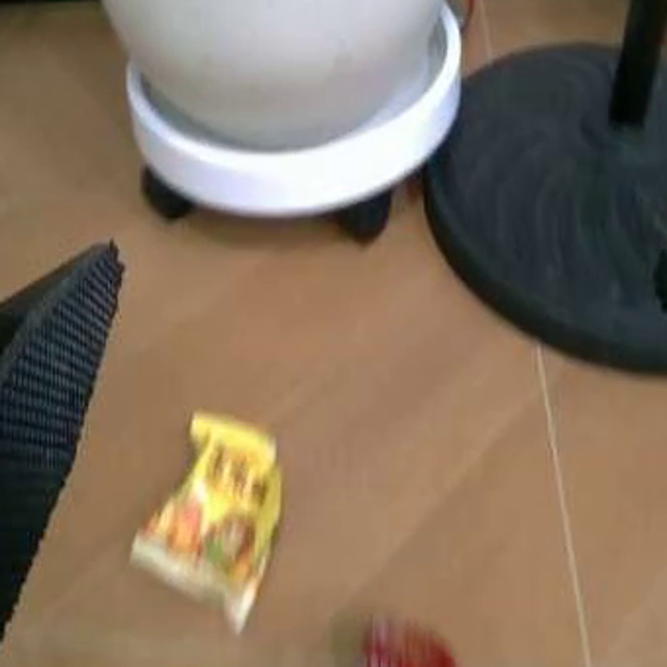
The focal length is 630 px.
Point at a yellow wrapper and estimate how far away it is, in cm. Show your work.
Position in the image: (214, 516)
Edge pixels: (171, 493), (273, 541)
Apparent span = √((273 − 171)² + (541 − 493)²) = 113 px
Real span ≈ 8.8 cm
Distance from the camera = focal length × real span ÷ apparent span = 630 × 8.8 ÷ 113 = 49.1 cm
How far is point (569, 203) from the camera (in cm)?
64.2
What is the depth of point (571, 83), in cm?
75.3
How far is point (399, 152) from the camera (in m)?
0.659
